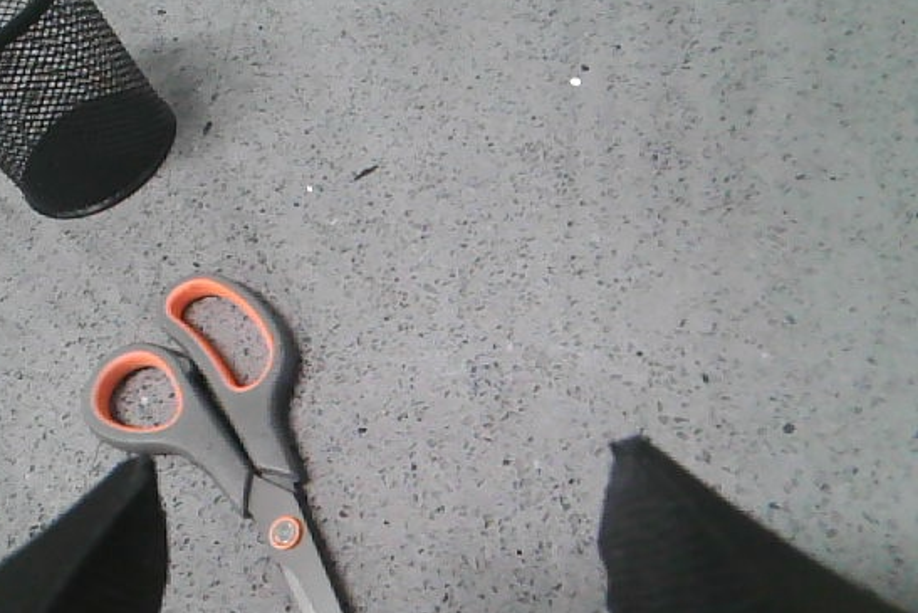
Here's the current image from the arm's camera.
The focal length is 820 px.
the scissors lateral offset from jaws: 5.4cm to the left.
the scissors offset from the fingertips along pointing direction: 16.0cm.
